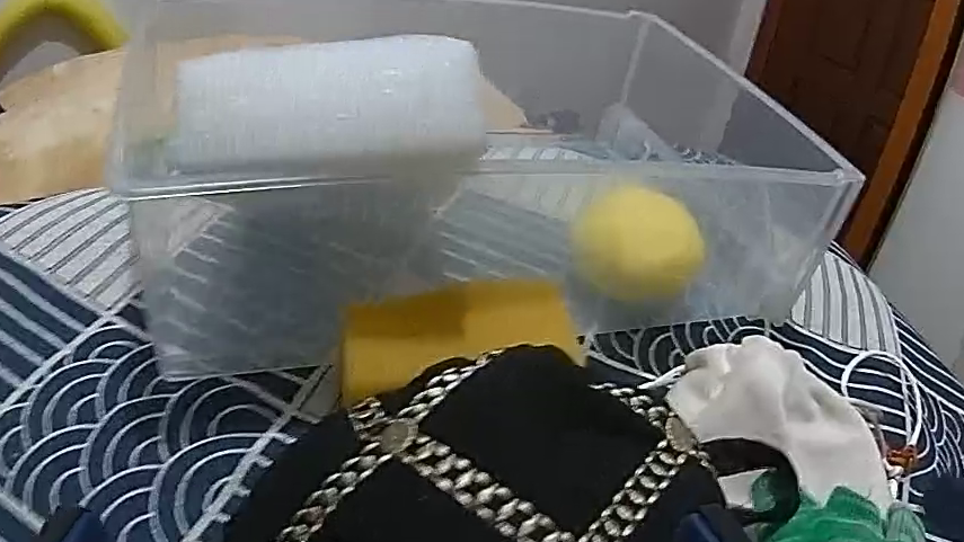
In an unaltered print of this photo, which half, right or left, should you tell a friend to check for the yellow ball at 638,241?
right
If a visual-servo error is the yellow sponge at 458,322's pixel position minus the yellow ball at 638,241's, does the x part of that error point left or right?
left
Moving sideways at a steady speed, the white cloth bag at 786,412 would exit the picture quickest by heading which way, right or left?
right
